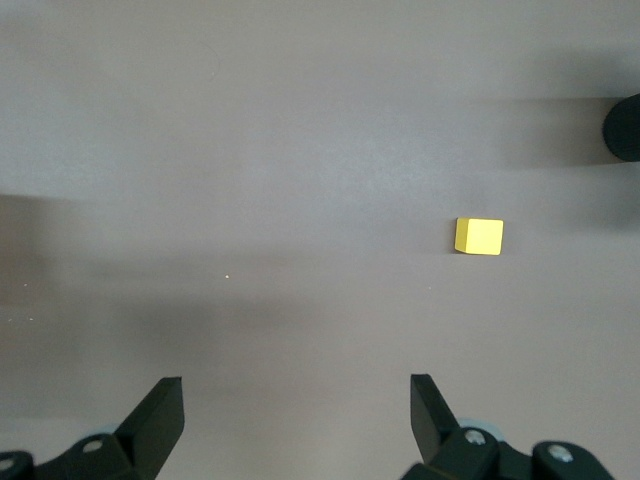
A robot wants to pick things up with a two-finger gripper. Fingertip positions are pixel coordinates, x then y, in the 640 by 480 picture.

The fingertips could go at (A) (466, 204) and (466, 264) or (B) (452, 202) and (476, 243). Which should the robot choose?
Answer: A

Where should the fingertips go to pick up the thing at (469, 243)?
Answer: [[473, 256], [475, 214]]

